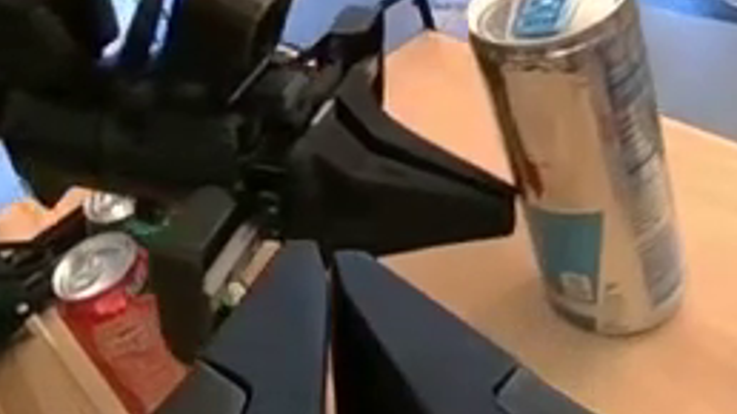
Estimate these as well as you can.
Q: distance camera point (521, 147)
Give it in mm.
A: Around 320 mm.
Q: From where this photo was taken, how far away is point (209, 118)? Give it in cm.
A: 34 cm from the camera.
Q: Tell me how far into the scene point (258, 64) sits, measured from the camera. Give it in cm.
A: That's 35 cm.
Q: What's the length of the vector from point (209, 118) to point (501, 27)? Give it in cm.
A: Approximately 11 cm.
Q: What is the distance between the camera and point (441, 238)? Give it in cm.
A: Around 34 cm.
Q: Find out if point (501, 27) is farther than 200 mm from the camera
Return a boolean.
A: true
